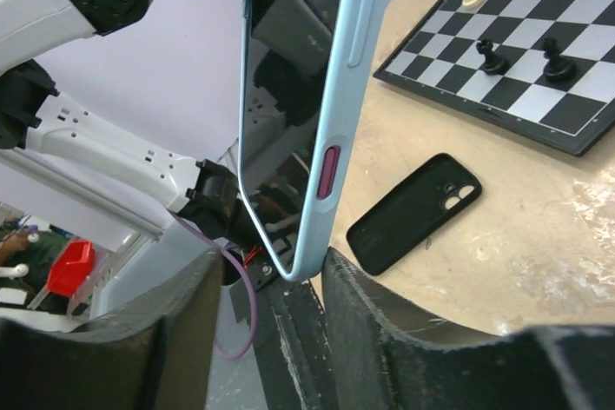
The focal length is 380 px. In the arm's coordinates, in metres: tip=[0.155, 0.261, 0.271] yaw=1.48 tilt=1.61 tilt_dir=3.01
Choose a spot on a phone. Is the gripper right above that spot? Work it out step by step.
Phone: at (310, 32)
Spot straight below the gripper: below the image
Error right in the image ≈ 0.067 m
Error up in the image ≈ 0.018 m
Image right, in the arm's axes = (cos(yaw), sin(yaw)) = (cos(1.48), sin(1.48)) = (0.091, 0.996)
Image up, in the arm's axes = (-sin(yaw), cos(yaw)) = (-0.996, 0.091)
Move = error right · image right + error up · image up = 0.067 · (0.091, 0.996) + 0.018 · (-0.996, 0.091) = (-0.012, 0.068) m
Target = tip + move = (0.155, 0.261) + (-0.012, 0.068) = (0.143, 0.329) m
Distance to move = √((-0.012)² + 0.068²) = 0.069 m
Lined up (within 0.02 m)? 0.069 ≥ 0.02, so no
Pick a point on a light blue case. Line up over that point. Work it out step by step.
Light blue case: at (333, 112)
Spot straight below the gripper: below the image
Error right in the image ≈ 0.062 m
Error up in the image ≈ -0.003 m
Image right, in the arm's axes = (cos(yaw), sin(yaw)) = (cos(1.48), sin(1.48)) = (0.091, 0.996)
Image up, in the arm's axes = (-sin(yaw), cos(yaw)) = (-0.996, 0.091)
Move = error right · image right + error up · image up = 0.062 · (0.091, 0.996) + (-0.003) · (-0.996, 0.091) = (0.009, 0.061) m
Target = tip + move = (0.155, 0.261) + (0.009, 0.061) = (0.164, 0.322) m
Distance to move = √(0.009² + 0.061²) = 0.062 m
Lined up already (within 0.02 m)? 0.062 ≥ 0.02, so no
